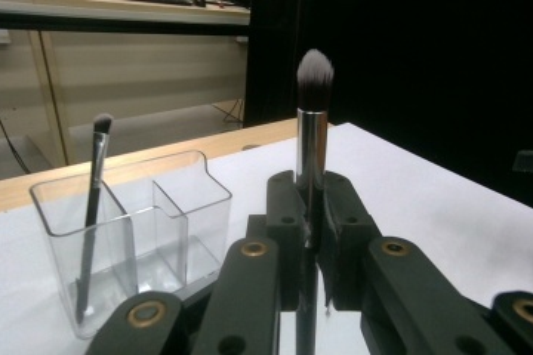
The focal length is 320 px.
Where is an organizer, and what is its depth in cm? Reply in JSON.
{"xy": [159, 231], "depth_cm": 22.7}
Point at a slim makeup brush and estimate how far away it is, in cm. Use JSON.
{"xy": [104, 119], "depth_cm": 23.0}
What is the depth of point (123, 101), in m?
1.48
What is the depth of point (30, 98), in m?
1.20
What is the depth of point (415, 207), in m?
0.46
